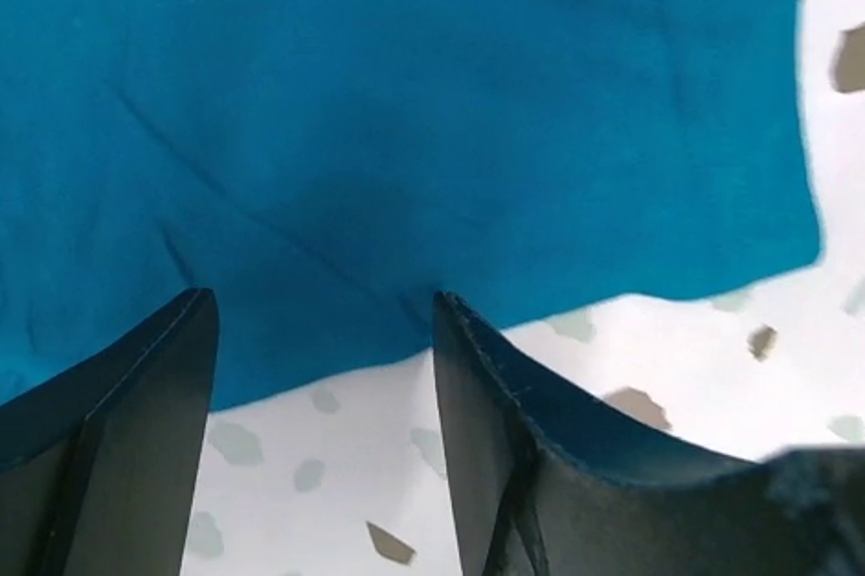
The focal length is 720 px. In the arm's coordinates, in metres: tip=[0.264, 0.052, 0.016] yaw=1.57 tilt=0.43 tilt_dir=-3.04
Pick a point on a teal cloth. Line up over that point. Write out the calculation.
Teal cloth: at (327, 32)
Where the gripper would land: (325, 285)
Gap right in the picture ~ 0.001 m
Gap up in the picture ~ 0.055 m
Picture right, in the arm's axes = (cos(yaw), sin(yaw)) = (cos(1.57), sin(1.57)) = (0.001, 1.000)
Picture up, in the arm's axes = (-sin(yaw), cos(yaw)) = (-1.000, 0.001)
Move = gap right * picture right + gap up * picture up = 0.001 * (0.001, 1.000) + 0.055 * (-1.000, 0.001) = (-0.055, 0.001) m
Target = tip + move = (0.264, 0.052) + (-0.055, 0.001) = (0.209, 0.053) m
Distance to move = sqrt((-0.055)**2 + 0.001**2) = 0.055 m
Lined up already (within 0.02 m)? 0.055 >= 0.02, so no
